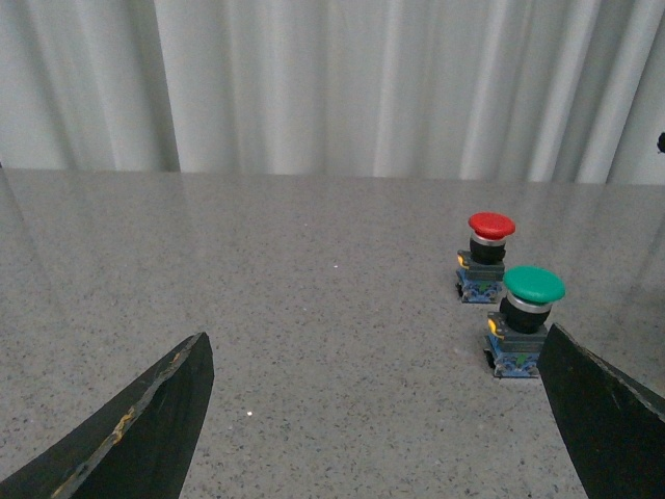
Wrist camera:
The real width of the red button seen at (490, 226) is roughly 3 cm.
